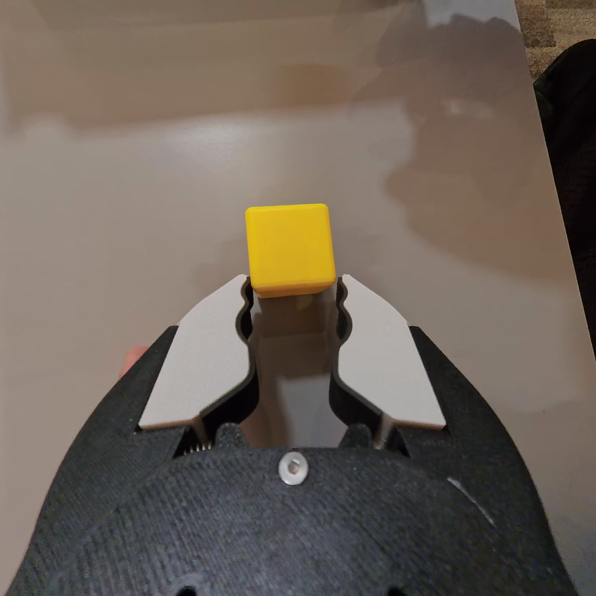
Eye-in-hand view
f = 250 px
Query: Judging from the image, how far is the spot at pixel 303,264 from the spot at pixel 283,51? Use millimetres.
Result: 166 millimeters
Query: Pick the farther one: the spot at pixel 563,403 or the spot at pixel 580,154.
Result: the spot at pixel 580,154
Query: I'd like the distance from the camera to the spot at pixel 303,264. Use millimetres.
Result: 120 millimeters
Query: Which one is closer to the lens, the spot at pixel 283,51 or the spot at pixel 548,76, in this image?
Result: the spot at pixel 283,51
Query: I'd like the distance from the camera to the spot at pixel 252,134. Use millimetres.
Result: 168 millimeters
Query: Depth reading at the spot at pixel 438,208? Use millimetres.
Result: 176 millimeters
